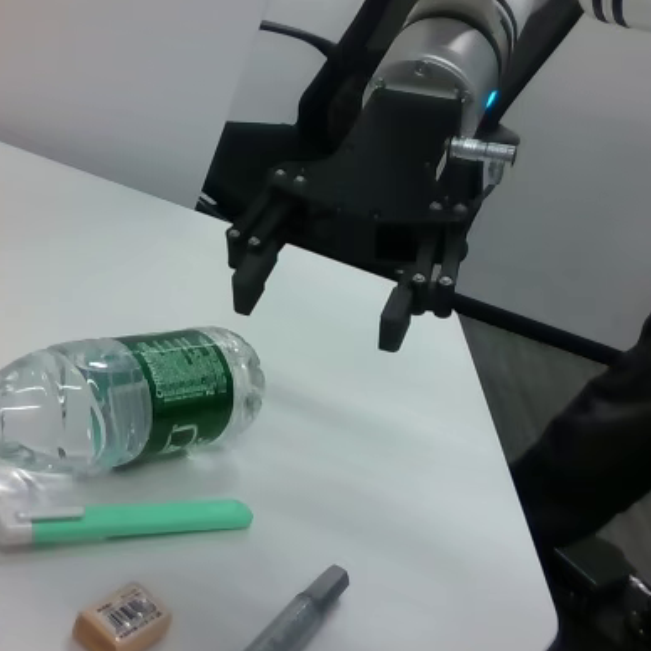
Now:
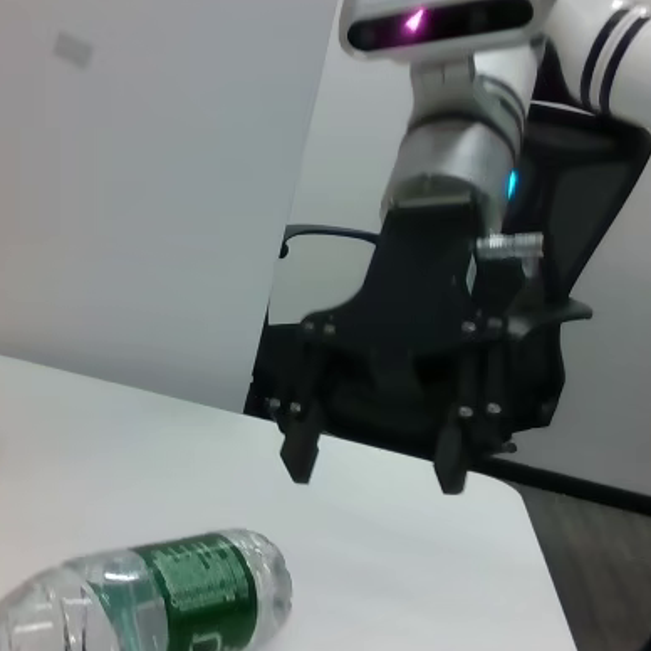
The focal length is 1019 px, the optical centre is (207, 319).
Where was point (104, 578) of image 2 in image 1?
[90, 365]
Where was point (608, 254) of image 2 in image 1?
[539, 82]
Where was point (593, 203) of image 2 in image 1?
[539, 29]
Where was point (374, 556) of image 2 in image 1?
[327, 362]
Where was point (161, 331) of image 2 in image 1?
[122, 118]
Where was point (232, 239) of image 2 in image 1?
[206, 27]
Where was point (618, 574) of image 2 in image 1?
[497, 390]
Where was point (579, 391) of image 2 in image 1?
[489, 216]
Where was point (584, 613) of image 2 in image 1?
hidden
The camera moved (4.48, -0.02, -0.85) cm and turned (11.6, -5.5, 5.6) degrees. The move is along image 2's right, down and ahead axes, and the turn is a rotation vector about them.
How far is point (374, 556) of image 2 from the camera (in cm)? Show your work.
In image 1: (327, 362)
Lens distortion: small
Corrected for the turn = (327, 362) rotated by (-11.6, 5.5, -5.6) degrees = (447, 558)
Shift in x = 447 - 374 = 73 px
Pixels from centre = 447 - 207 = 240 px
Depth = (focal length * move right - pixels from centre * move ahead) / shift = (1019 * 4.48 - 240 * (-0.85)) / 73 = (4565.12 - (-204)) / 73 = 4769.12 / 73 = 65.3 cm
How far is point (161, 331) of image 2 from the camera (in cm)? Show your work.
In image 1: (122, 118)
Lens distortion: small
Corrected for the turn = (122, 118) rotated by (-11.6, 5.5, -5.6) degrees = (212, 331)
Shift in x = 212 - 161 = 51 px
Pixels from centre = 212 - 207 = 5 px
Depth = (focal length * move right - pixels from centre * move ahead) / shift = (1019 * 4.48 - 5 * (-0.85)) / 51 = (4565.12 - (-4.25)) / 51 = 4569.37 / 51 = 89.6 cm
